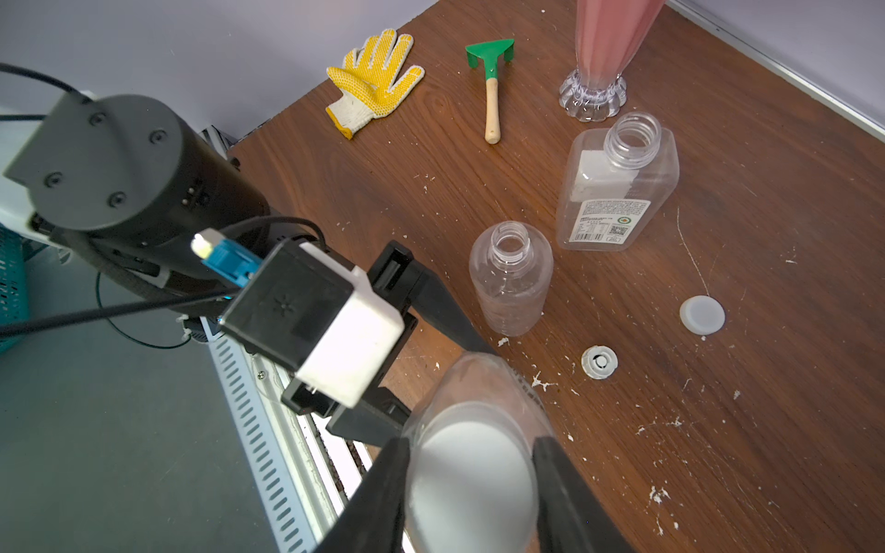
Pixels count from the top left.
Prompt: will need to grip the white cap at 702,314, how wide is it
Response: Close to 4.6 cm.

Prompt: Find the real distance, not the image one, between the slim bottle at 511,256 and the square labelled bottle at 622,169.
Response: About 12.8 cm, straight-line.

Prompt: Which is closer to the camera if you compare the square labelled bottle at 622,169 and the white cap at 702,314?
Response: It looks like the square labelled bottle is nearer.

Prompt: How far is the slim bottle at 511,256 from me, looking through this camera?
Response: Estimated at 23.2 cm.

